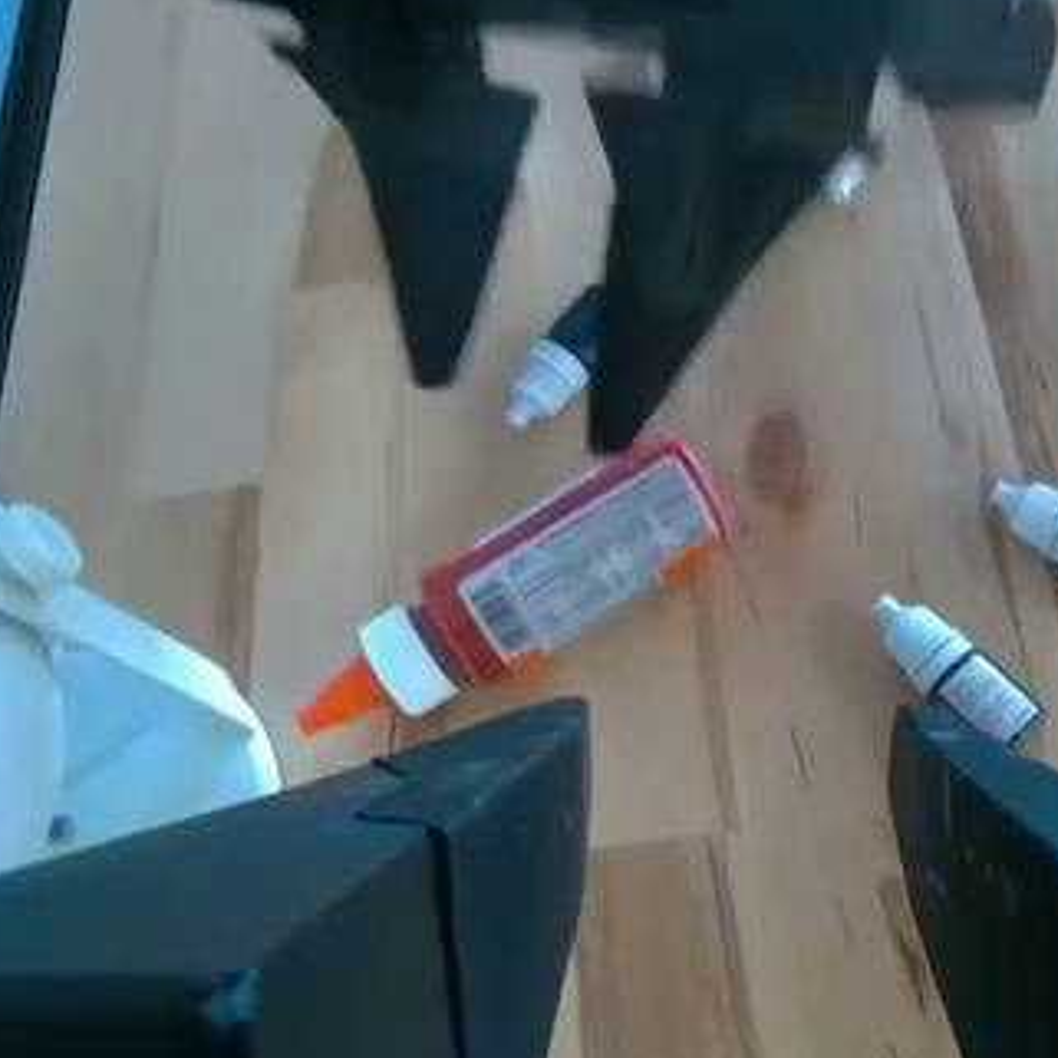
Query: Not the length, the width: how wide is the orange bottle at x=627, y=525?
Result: Roughly 3.5 centimeters.
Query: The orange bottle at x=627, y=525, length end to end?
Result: Maybe 12.9 centimeters.
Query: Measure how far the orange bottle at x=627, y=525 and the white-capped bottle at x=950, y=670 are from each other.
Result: My estimate is 8.7 centimeters.
